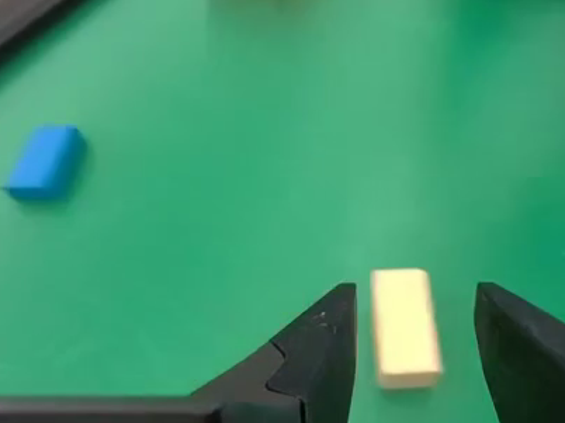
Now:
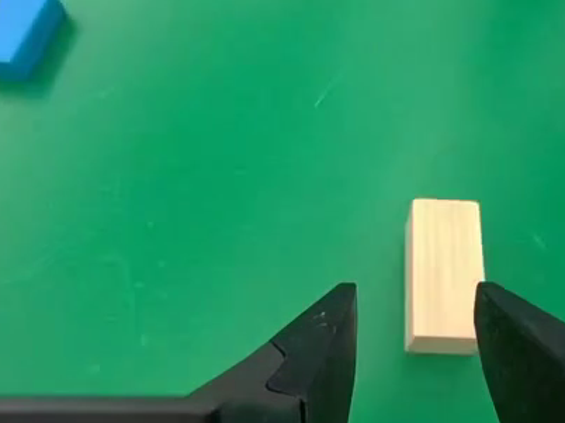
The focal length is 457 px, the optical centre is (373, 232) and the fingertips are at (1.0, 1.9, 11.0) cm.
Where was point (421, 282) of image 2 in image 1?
[387, 332]
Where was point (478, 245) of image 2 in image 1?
[429, 301]
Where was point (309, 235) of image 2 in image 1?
[294, 304]
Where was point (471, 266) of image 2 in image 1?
[424, 317]
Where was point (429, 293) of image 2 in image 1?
[393, 339]
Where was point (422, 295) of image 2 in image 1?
[388, 342]
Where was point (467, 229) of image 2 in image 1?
[419, 290]
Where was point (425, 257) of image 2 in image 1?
[387, 314]
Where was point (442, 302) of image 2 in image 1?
[404, 345]
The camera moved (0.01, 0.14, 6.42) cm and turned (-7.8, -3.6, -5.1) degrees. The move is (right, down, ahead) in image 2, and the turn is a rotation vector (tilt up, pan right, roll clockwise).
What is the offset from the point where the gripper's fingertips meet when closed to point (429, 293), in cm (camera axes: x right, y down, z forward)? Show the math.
In image 1: (393, 339)
Lens distortion: small, but the parallax is too slight for a reliable depth
Depth by eye ≈ 17.4 cm
Right of the camera = (x − centre x) × depth / focal length = (429 − 373) × 17.4 / 457 = 2.1 cm
Down from the camera = (y − centre y) × depth / focal length = (293 − 232) × 17.4 / 457 = 2.3 cm
From the fingertips = (right, down, depth) − fingertips = (2.1, 2.3, 17.4) − (1.0, 1.9, 11.0) = (1.1, 0.4, 6.4) cm
Would closing now pinch that exact spot? no
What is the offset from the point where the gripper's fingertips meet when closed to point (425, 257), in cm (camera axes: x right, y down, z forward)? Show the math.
In image 1: (387, 314)
Lens distortion: small
Without the rotation = (387, 314) rotated by (7.8, 3.6, 5.1) degrees = (411, 253)
Parallax in x = 411 − 425 = -14 px
Pixels from centre = 411 − 373 = 38 px
Depth = (focal length × move right − pixels from centre × move ahead) / parallax = (457 × 0.01 − 38 × 6.42) / (-14) = (4.57 − 243.96) / (-14) = -239.39 / (-14) = 17.1 cm
Right of the camera = (x − centre x) × depth / focal length = (425 − 373) × 17.1 / 457 = 1.9 cm
Down from the camera = (y − centre y) × depth / focal length = (257 − 232) × 17.1 / 457 = 0.9 cm
From the fingertips = (right, down, depth) − fingertips = (1.9, 0.9, 17.1) − (1.0, 1.9, 11.0) = (0.9, -1.0, 6.1) cm
Would closing now pinch that exact spot? no
